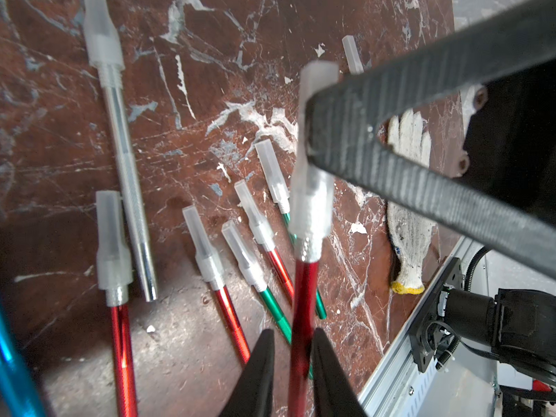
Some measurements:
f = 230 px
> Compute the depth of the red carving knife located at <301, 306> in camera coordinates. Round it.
The red carving knife located at <301, 306> has a depth from the camera of 7 cm.
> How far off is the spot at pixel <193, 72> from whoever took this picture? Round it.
The spot at pixel <193, 72> lies at roughly 14 cm from the camera.
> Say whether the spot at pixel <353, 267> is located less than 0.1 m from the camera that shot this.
No
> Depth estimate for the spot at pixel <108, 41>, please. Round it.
The z-distance from the camera to the spot at pixel <108, 41> is 11 cm.
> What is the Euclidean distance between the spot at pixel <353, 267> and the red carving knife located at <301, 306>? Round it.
As the crow flies, the spot at pixel <353, 267> to the red carving knife located at <301, 306> is 17 cm.
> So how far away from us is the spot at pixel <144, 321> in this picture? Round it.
The spot at pixel <144, 321> appears at a camera distance of 12 cm.
